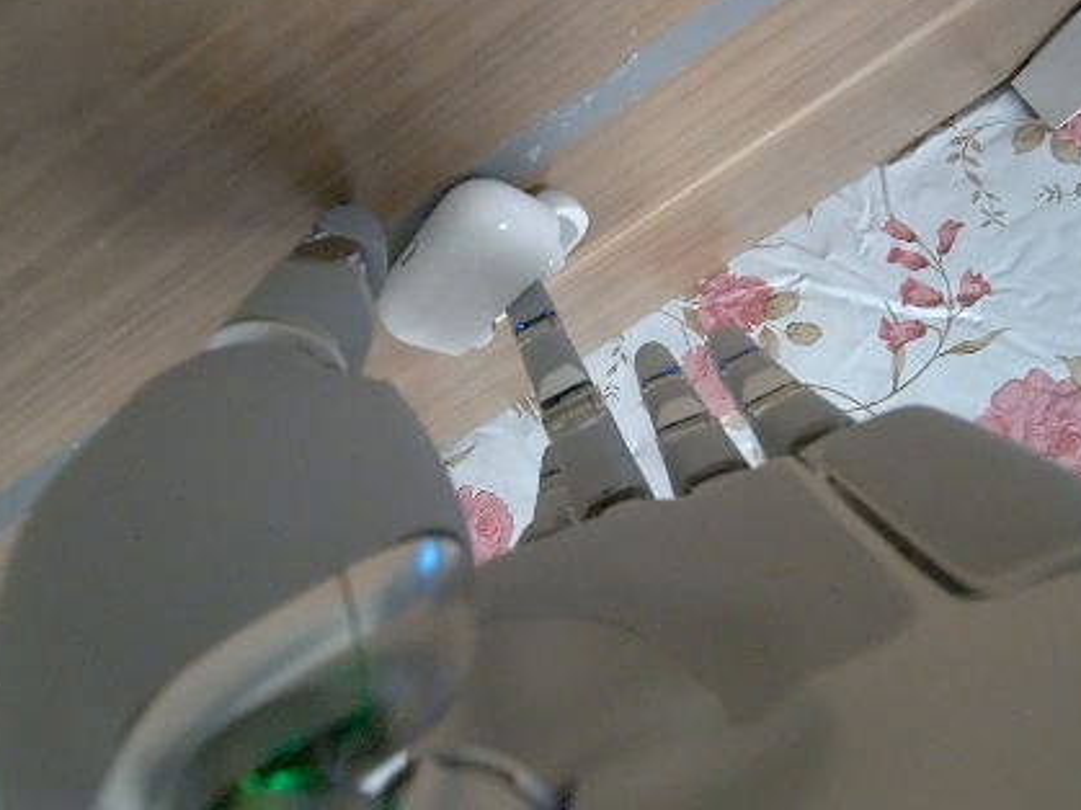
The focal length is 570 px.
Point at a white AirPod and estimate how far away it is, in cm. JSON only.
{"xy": [468, 264], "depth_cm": 16.0}
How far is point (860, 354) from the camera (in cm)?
38.8
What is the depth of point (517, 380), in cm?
37.3
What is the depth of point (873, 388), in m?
0.383
